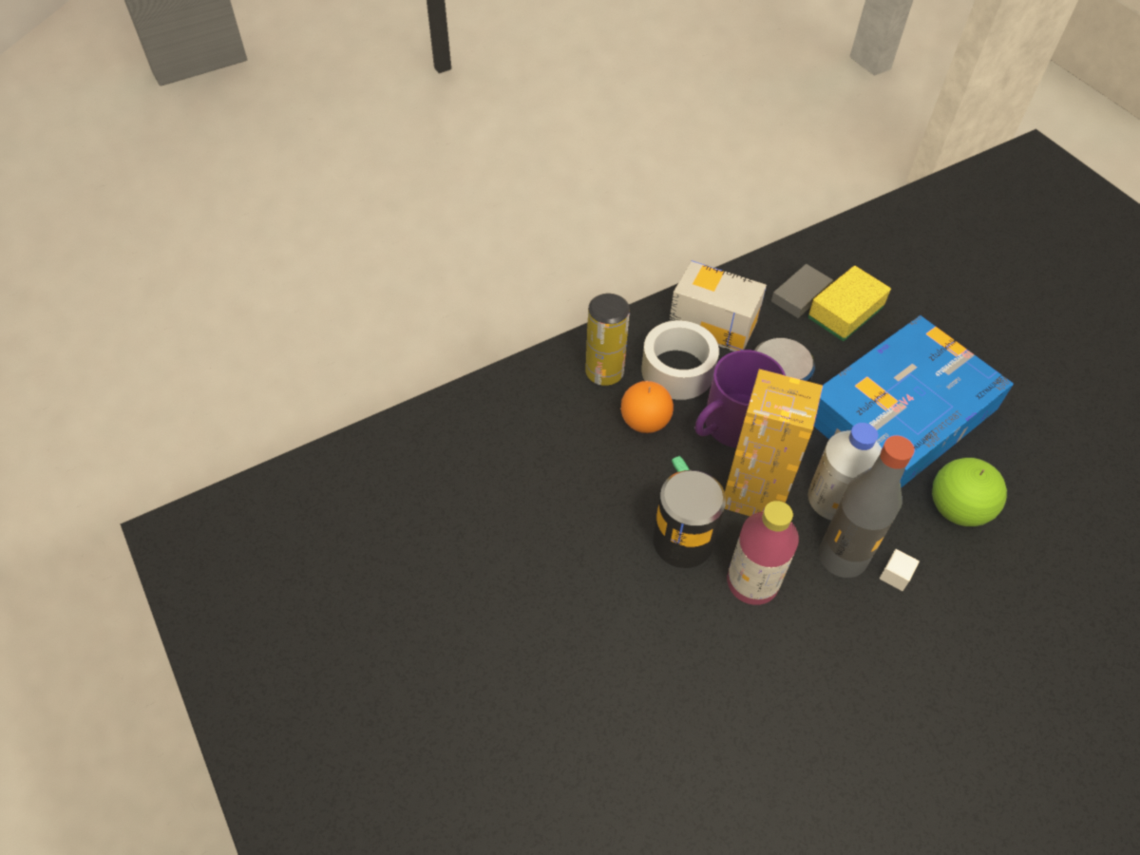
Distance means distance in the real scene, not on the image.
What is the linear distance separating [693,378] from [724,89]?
2099 millimetres

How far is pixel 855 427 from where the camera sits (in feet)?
3.579

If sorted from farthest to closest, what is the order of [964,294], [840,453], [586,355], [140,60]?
[140,60] → [964,294] → [586,355] → [840,453]

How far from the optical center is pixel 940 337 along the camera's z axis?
1286mm

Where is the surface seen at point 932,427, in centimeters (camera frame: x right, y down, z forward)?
(45.8, -0.1, 119.7)

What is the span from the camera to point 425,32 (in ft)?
10.580

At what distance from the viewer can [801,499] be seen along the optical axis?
47.22 inches

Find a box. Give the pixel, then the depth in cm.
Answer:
(771, 442), 105.4 cm

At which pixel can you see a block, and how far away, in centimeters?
(899,570), 111.0 centimeters

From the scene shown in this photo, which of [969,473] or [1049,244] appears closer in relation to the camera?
[969,473]

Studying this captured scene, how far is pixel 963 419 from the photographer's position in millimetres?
1205

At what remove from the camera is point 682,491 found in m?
1.074

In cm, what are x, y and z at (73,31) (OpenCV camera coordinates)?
(-167.7, -133.7, 320.1)

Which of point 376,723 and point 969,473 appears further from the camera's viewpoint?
point 969,473

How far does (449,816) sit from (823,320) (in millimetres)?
833

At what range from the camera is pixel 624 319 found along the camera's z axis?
1.202 meters

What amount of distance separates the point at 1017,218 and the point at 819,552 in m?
0.732

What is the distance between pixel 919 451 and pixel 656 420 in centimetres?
32.6

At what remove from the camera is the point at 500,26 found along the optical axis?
3255 millimetres
